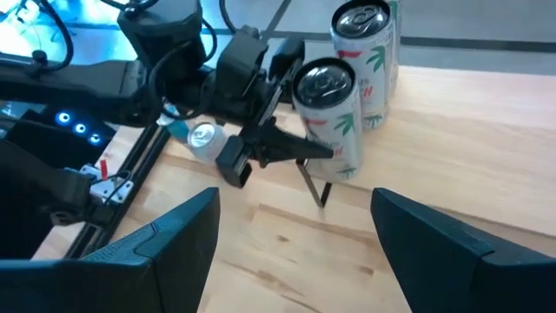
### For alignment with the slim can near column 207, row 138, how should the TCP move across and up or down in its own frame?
Move the gripper 13.3 cm to the left and 9.0 cm down.

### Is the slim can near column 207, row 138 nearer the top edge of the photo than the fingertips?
Yes.

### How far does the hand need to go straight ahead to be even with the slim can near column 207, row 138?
It's 37.8 cm.

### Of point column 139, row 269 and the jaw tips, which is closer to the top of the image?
The jaw tips are nearer the top of the image than point column 139, row 269.

